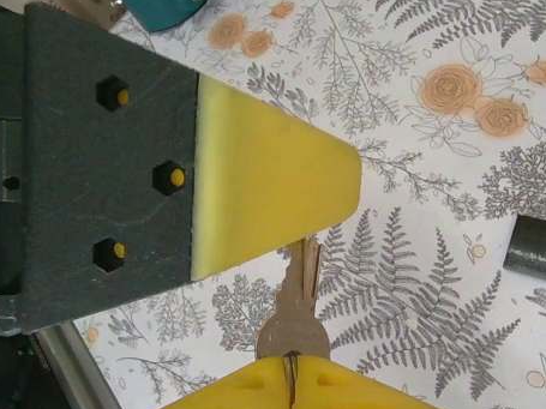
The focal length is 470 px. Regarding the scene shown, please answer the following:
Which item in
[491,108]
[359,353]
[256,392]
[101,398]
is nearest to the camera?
[256,392]

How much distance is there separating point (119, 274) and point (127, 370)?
0.29 meters

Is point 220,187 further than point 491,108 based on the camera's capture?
No

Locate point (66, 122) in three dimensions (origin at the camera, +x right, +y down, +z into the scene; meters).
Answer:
(-0.035, -0.014, 0.079)

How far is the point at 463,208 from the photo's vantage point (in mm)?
285

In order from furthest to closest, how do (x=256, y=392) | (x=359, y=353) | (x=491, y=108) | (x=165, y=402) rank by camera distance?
(x=165, y=402), (x=491, y=108), (x=359, y=353), (x=256, y=392)

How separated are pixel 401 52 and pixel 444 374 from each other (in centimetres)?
22.7

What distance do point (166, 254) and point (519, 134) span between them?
0.27 m

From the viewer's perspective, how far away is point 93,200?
0.08 metres

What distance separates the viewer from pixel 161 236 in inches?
3.19

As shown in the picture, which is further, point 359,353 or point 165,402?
point 165,402

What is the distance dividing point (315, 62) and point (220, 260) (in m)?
0.32

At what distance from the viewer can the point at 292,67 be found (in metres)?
0.39

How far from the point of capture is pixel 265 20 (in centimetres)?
41.9

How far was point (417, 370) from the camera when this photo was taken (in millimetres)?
263

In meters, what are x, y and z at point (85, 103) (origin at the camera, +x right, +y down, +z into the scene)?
(-0.031, -0.017, 0.079)

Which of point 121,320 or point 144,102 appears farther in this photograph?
point 121,320

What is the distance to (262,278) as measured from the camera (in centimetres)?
32.5

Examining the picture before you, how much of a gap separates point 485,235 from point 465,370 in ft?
0.26

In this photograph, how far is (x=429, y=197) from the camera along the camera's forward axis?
0.30 meters

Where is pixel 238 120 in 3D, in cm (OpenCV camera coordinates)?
(-0.6, -1.4, 8.1)

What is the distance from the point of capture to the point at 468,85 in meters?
0.31

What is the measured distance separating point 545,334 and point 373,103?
186 mm
